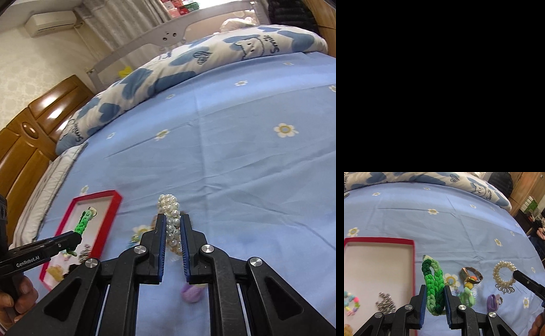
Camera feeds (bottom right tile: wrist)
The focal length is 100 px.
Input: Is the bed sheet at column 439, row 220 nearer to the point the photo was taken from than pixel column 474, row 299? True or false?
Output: False
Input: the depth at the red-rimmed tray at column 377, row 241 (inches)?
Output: 9 in
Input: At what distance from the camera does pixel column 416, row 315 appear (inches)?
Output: 3 in
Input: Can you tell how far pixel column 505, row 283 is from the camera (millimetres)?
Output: 185 mm
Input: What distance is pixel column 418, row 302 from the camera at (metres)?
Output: 0.08 m
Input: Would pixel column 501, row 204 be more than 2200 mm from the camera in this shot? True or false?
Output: False
